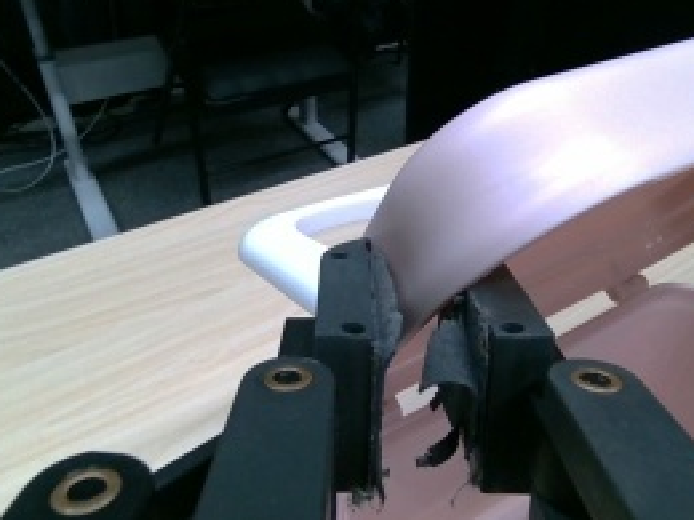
The raised lid at (649,142) and the spot at pixel (158,161) are 1.848 m apart.
Measured in 3D, the distance from the spot at pixel (169,350) to the spot at pixel (353,401) is 0.360 m.
Along the camera's viewing axis, the raised lid at (649,142) is 0.087 m out.
Measured from the camera, the spot at pixel (353,401) is 0.077 m away.
The camera sees the spot at pixel (169,350) at a depth of 0.411 m.
The spot at pixel (158,161) is at a depth of 1.801 m.
Checking the spot at pixel (118,76) against the spot at pixel (452,246), the farther from the camera turns out to be the spot at pixel (118,76).
